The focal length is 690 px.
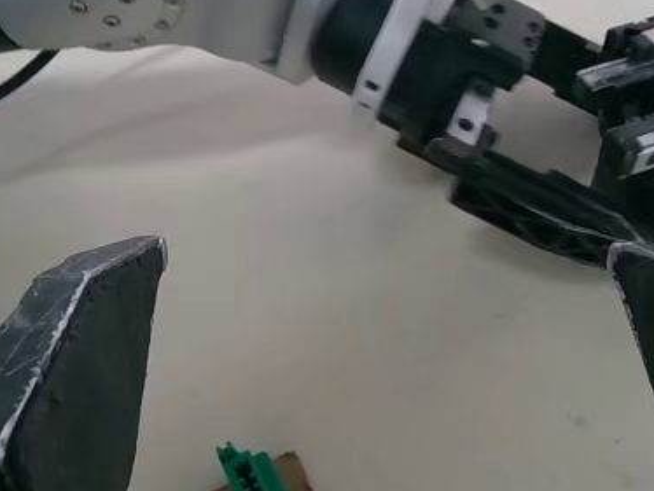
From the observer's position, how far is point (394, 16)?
0.647 feet

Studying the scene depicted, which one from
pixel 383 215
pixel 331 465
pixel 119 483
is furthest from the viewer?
pixel 383 215

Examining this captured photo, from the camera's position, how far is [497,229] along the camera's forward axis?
23.5cm

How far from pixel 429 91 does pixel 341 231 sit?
60 mm

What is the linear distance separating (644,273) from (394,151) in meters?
0.17

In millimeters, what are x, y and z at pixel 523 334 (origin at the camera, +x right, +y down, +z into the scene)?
(60, 27, 210)

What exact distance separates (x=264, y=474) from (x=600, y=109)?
0.15m

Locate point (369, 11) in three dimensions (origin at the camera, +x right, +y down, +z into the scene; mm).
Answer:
(14, -76, 215)

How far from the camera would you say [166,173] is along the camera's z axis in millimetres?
263

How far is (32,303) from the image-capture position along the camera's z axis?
0.07 meters

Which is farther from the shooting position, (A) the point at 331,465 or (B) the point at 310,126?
(B) the point at 310,126

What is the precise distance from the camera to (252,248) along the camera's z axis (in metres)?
0.24

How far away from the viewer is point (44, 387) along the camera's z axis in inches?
2.58

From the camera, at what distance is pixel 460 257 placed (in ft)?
0.75

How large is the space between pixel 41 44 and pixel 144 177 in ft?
0.20

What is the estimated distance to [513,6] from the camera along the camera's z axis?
213mm

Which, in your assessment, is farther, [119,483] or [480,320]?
[480,320]

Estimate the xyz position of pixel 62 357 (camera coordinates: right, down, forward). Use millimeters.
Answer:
(-26, 11, 69)

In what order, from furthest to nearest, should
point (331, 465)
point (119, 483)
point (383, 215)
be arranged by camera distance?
point (383, 215) → point (331, 465) → point (119, 483)

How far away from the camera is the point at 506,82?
203 millimetres
